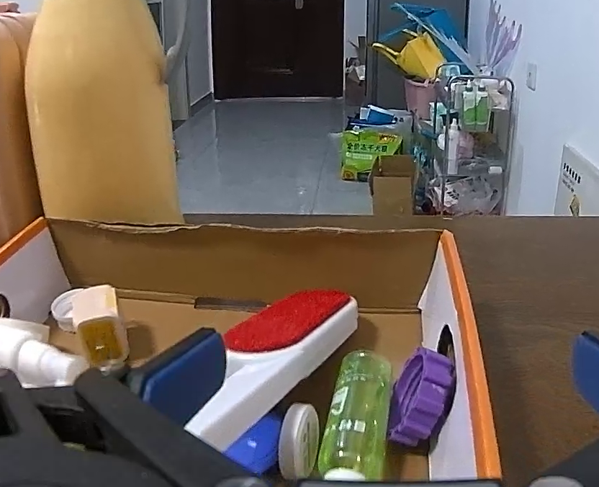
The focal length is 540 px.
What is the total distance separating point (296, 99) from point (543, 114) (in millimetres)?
3293

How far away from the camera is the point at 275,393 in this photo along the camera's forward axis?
252 millimetres

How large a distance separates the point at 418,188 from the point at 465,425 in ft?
6.782

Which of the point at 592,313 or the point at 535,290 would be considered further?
the point at 535,290

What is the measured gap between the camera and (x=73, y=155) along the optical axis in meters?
0.430

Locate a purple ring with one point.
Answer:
[421, 398]

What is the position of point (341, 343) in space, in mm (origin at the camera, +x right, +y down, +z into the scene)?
(28, 69, 365)

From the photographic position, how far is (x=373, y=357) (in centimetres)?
30.7

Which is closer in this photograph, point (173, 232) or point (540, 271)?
point (173, 232)

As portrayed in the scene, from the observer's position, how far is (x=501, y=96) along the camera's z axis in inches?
69.88

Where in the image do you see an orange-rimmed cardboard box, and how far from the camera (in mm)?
(459, 300), 283 mm

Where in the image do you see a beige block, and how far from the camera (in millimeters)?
(97,321), 335 millimeters

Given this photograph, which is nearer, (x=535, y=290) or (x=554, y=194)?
(x=535, y=290)

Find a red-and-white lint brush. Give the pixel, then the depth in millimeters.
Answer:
(283, 343), 279 millimeters

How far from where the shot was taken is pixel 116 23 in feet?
1.326

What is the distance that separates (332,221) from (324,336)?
260mm

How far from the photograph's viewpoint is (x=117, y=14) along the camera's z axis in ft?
1.324

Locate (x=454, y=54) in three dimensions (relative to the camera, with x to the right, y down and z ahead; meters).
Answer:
(0.650, -0.814, 2.136)

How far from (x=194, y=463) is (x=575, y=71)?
4.863 feet

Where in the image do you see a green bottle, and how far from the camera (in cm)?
(356,413), 26.3 cm

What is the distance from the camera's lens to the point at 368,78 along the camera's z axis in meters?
2.924

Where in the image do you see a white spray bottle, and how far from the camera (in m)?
[15,350], 0.253 m

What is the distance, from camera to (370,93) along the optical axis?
294.3 cm
